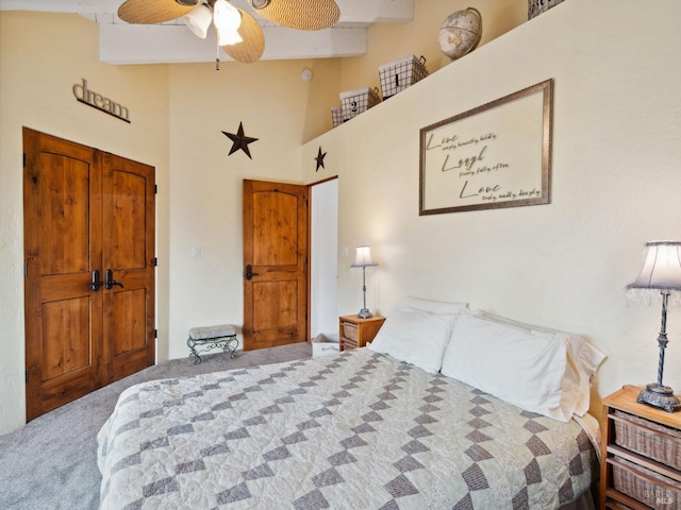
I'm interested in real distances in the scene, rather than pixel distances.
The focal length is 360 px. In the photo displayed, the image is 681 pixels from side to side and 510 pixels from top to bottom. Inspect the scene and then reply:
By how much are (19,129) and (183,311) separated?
218cm

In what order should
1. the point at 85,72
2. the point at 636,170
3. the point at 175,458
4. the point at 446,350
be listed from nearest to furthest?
the point at 175,458 < the point at 636,170 < the point at 446,350 < the point at 85,72

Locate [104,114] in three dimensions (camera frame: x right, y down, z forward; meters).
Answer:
(-2.09, -1.25, 3.16)

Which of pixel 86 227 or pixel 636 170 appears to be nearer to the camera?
pixel 636 170

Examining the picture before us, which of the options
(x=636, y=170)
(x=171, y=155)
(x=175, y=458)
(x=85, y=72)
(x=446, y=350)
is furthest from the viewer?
(x=171, y=155)

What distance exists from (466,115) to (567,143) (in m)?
0.72

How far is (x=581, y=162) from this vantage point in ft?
5.98

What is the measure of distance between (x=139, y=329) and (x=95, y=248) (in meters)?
0.96

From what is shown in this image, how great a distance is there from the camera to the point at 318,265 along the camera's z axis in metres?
4.72

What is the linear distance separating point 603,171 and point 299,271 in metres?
3.34

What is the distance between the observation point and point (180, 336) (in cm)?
396

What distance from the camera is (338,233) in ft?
12.9

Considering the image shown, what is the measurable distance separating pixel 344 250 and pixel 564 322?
90.1 inches

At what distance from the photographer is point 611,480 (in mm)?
1453

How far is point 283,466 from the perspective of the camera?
117 centimetres

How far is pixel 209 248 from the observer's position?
4055 millimetres

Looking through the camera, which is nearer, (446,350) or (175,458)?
(175,458)

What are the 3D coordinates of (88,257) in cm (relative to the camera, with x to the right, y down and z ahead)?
(-213, 2, 303)

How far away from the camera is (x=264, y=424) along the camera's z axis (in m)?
1.46

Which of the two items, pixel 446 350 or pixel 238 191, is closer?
pixel 446 350

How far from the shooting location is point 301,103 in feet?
14.7

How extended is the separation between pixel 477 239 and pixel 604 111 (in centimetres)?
95

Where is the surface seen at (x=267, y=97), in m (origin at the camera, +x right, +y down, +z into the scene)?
(-0.87, -1.90, 4.29)
